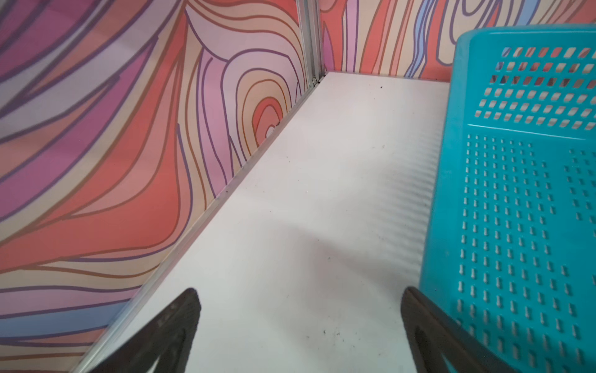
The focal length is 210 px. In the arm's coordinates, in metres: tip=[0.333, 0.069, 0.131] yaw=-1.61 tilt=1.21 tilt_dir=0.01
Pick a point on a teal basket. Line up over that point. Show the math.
Teal basket: pixel (516, 193)
Where the gripper would land: (317, 342)
Gap right in the picture ≈ 0.227 m
Gap up in the picture ≈ 0.115 m
Picture right, in the arm's axes = (cos(yaw), sin(yaw)) = (cos(-1.61), sin(-1.61)) = (-0.039, -0.999)
Picture up, in the arm's axes = (-sin(yaw), cos(yaw)) = (0.999, -0.039)
Move = gap right × picture right + gap up × picture up = 0.227 × (-0.039, -0.999) + 0.115 × (0.999, -0.039) = (0.106, -0.231) m
New position = tip + move = (0.333, 0.069) + (0.106, -0.231) = (0.439, -0.162) m
Distance to move = √(0.106² + (-0.231)²) = 0.254 m
Already lined up (within 0.02 m)? 0.254 ≥ 0.02, so no
